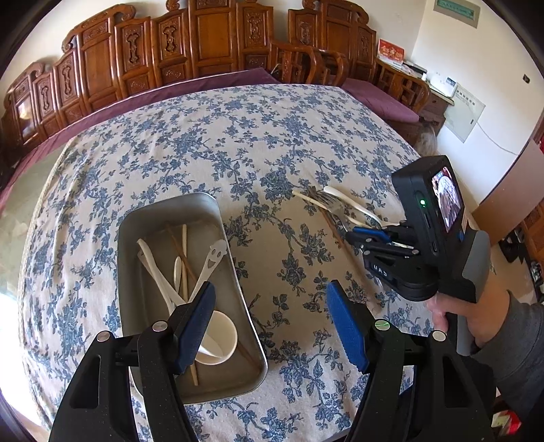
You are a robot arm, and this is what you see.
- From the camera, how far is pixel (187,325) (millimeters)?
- 79 mm
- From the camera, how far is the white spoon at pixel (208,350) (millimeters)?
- 166 mm
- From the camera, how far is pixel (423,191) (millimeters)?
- 117 mm
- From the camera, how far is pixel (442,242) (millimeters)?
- 116 mm
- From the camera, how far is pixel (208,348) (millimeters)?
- 167 mm
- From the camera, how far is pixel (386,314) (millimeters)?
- 221 mm
